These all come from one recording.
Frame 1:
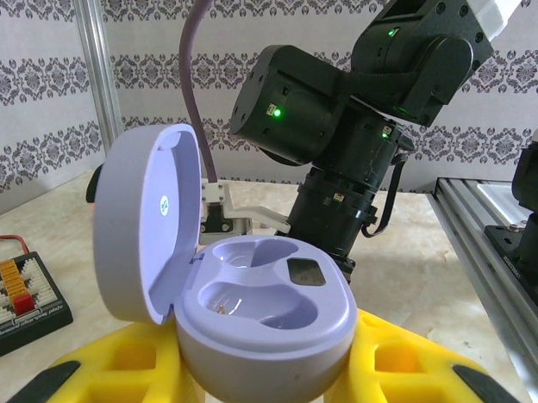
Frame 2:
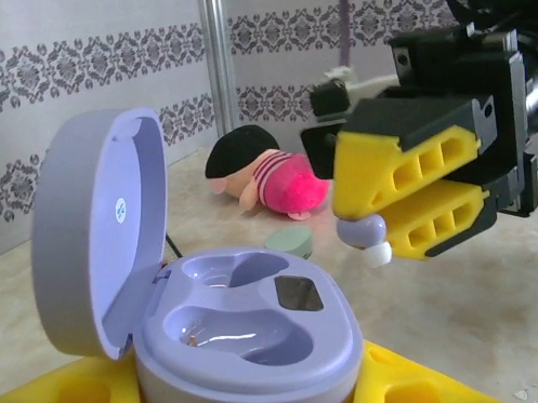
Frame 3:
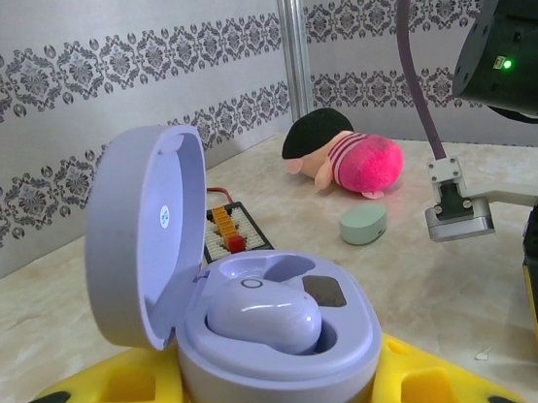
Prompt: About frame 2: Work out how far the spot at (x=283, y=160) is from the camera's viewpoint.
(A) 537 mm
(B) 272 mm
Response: A

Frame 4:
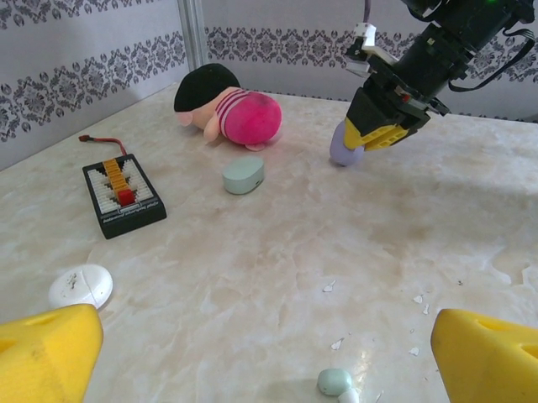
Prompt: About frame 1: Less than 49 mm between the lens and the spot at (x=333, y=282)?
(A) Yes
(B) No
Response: B

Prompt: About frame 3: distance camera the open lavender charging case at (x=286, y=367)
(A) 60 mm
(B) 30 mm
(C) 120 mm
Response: A

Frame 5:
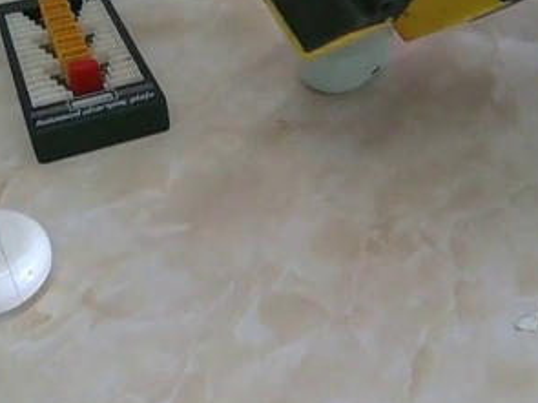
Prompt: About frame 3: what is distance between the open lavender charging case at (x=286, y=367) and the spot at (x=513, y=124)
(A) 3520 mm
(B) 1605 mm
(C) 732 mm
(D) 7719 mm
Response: C

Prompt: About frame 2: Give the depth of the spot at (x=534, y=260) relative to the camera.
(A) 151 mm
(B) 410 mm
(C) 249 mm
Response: B

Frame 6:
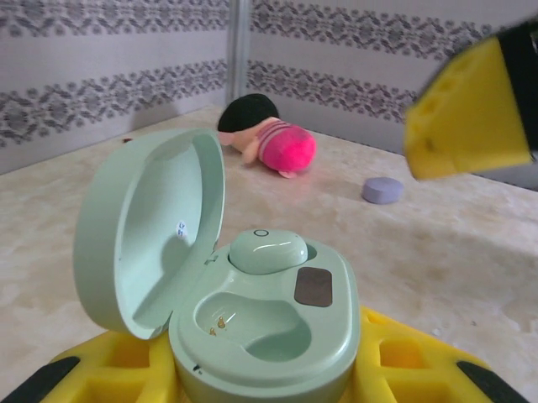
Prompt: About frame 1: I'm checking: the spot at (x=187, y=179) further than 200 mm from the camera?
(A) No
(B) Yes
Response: A

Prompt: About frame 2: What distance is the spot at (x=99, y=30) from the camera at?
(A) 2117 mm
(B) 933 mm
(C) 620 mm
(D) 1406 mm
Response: C

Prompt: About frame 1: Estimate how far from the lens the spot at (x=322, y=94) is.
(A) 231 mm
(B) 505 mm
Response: A

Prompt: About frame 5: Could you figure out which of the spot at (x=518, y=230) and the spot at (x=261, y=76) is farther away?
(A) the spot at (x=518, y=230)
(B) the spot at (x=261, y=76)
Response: B

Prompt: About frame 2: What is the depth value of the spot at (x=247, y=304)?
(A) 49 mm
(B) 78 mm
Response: B

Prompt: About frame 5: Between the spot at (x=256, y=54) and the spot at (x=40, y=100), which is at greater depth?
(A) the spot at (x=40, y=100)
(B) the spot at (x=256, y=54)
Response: B

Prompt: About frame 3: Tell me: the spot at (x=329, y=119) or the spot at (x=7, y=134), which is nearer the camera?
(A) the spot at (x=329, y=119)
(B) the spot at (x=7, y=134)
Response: B

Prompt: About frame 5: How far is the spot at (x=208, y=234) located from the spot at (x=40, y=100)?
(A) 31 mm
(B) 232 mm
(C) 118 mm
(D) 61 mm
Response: C

